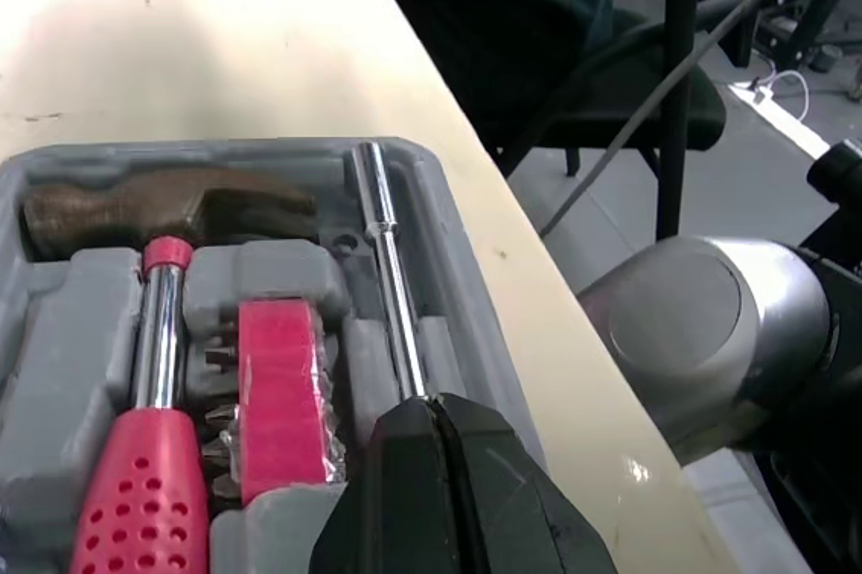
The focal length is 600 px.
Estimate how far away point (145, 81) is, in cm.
22.7
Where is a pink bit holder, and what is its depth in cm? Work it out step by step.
Position in the image: (279, 389)
Opposite edges: (239, 402), (323, 399)
Size in pixels = sqrt((323 - 239)^2 + (402 - 399)^2) = 84 px
True size ≈ 1.6 cm
Depth = focal length * true size / size in pixels = 600 * 1.6 / 84 = 11.4 cm
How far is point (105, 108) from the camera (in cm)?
21.4
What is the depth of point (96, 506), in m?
0.101
